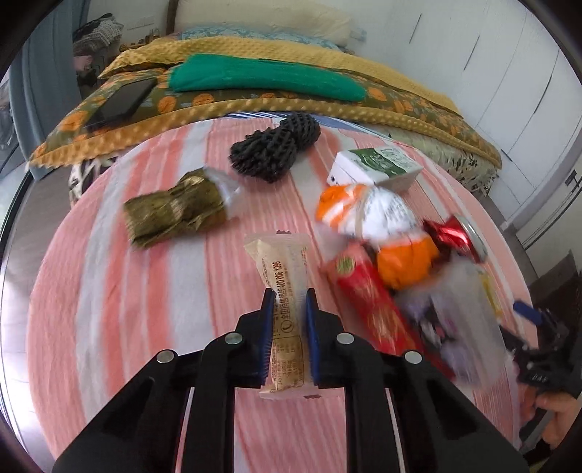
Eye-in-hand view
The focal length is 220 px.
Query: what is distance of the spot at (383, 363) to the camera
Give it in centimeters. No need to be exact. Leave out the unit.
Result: 7
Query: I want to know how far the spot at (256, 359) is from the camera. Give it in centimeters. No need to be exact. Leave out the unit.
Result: 7
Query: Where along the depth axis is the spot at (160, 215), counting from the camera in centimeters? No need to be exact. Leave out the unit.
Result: 14
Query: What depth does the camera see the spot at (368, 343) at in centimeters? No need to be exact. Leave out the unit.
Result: 7
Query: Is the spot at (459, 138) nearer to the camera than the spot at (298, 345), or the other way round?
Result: spot at (298, 345)
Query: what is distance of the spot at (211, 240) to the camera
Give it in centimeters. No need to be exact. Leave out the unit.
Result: 16
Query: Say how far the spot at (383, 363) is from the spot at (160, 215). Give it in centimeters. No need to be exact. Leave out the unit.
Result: 16
